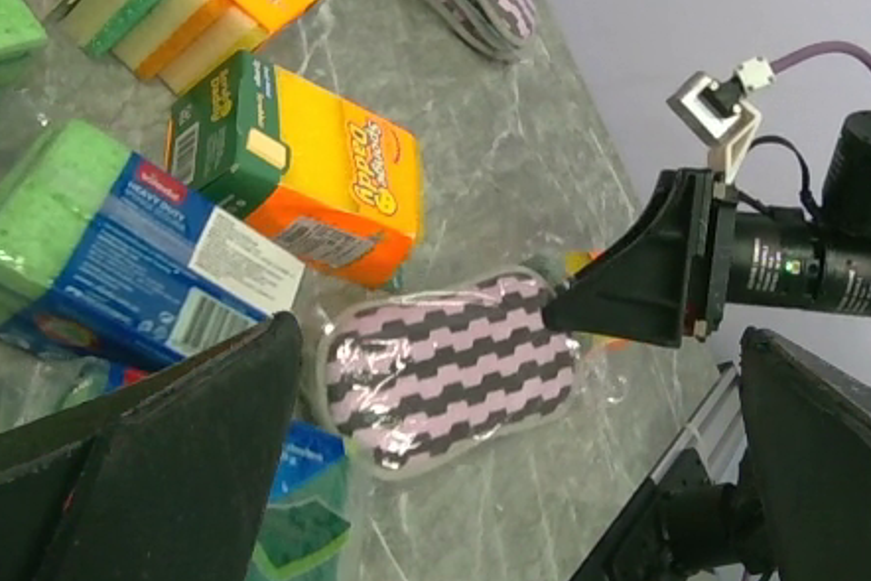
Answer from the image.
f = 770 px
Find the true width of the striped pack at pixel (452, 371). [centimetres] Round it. 9 cm.
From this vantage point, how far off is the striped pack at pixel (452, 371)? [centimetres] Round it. 42 cm.
